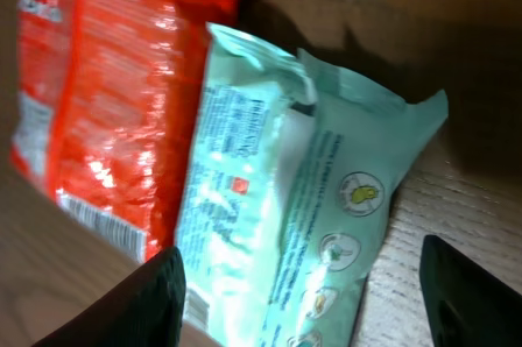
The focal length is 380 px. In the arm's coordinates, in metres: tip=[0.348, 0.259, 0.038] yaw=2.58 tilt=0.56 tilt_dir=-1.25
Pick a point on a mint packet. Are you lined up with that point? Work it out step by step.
Mint packet: pixel (296, 196)
Spot straight below the gripper: (321, 247)
Gap right in the image: about -0.007 m
Gap up in the image: about 0.016 m
Image right, in the arm's axes = (cos(yaw), sin(yaw)) = (cos(2.58), sin(2.58)) = (-0.846, 0.533)
Image up, in the arm's axes = (-sin(yaw), cos(yaw)) = (-0.533, -0.846)
Move = gap right * image right + gap up * image up = -0.007 * (-0.846, 0.533) + 0.016 * (-0.533, -0.846) = (-0.003, -0.017) m
Target = tip + move = (0.348, 0.259) + (-0.003, -0.017) = (0.345, 0.242) m
Length of the move = sqrt((-0.003)^2 + (-0.017)^2) = 0.017 m
Lined up (within 0.02 m)? 0.017 < 0.02, so yes
